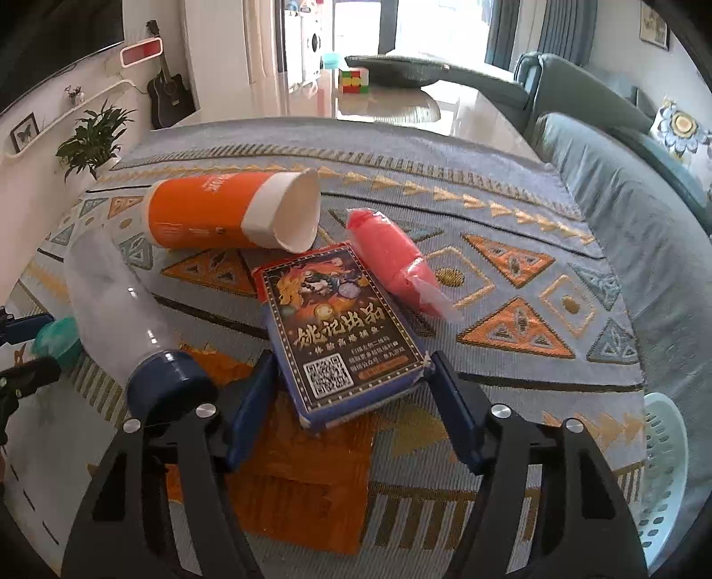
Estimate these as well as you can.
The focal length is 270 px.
the glossy table at (400, 105) depth = 40 cm
camera depth of the pink packet at (396, 261) = 12 cm
the cup at (232, 215) distance from viewpoint = 12 cm
straight-line distance the dark printed box at (337, 328) to the pink packet at (396, 261) = 4 cm
depth to the surface at (343, 53) = 250 cm
